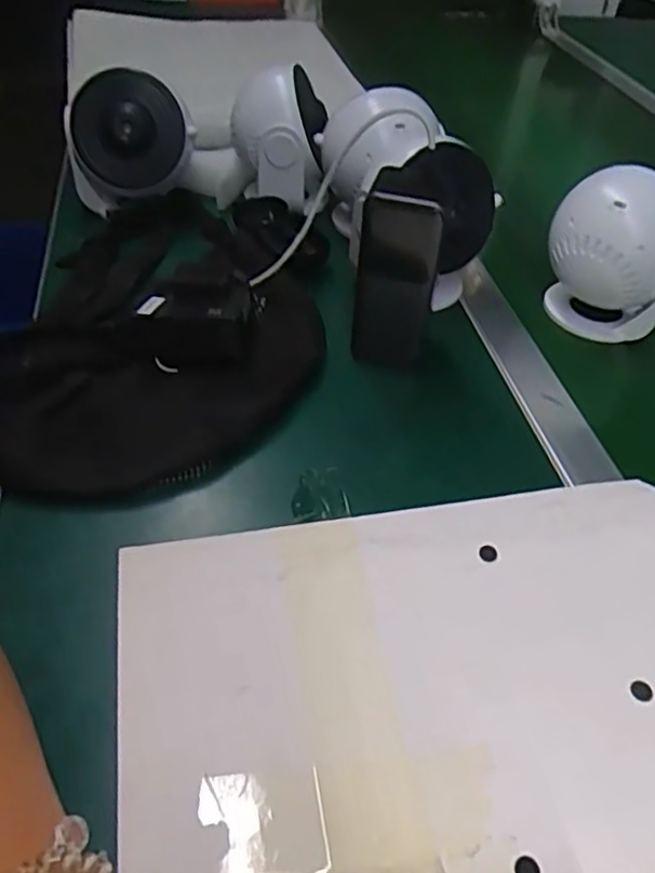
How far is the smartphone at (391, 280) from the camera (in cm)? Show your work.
Edge pixels: (404, 196), (387, 366)
Physical size across the line of sight ≈ 11.9 cm
Size in the image = √((404 - 387)² + (366 - 196)²) = 171 px
Focal length ≈ 680 px
Depth = focal length × physical size / size in the image = 680 × 11.9 / 171 = 47.3 cm
